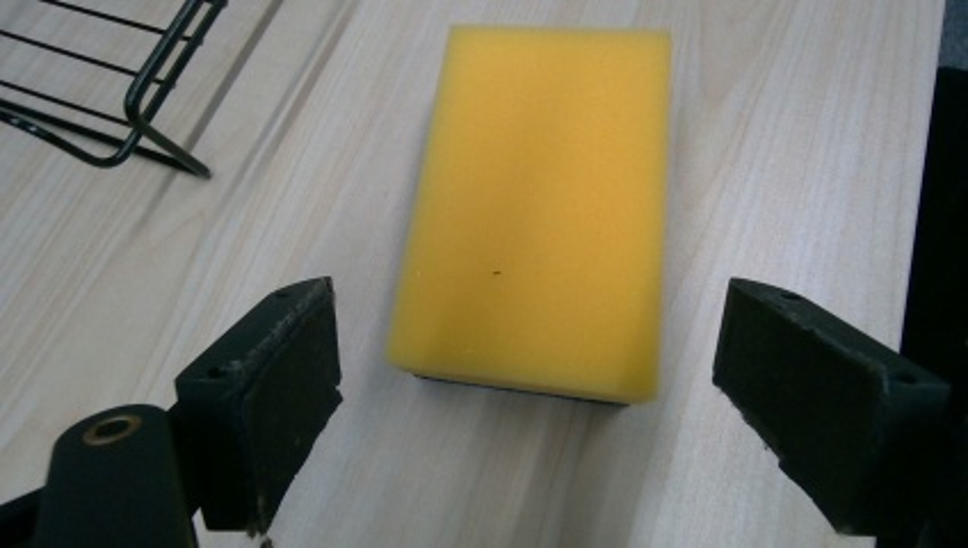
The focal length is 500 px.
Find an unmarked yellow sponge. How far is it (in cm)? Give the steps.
Pixel: (537, 206)
Opposite edges: (415, 207), (663, 218)
Span in pixels = sqrt((663 - 415)^2 + (218 - 207)^2) = 248 px
True span ≈ 6.8 cm
Depth = focal length * true span / span in pixels = 500 * 6.8 / 248 = 13.7 cm
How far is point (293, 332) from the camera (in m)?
0.078
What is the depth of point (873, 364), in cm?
6.4
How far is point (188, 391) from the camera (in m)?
0.063
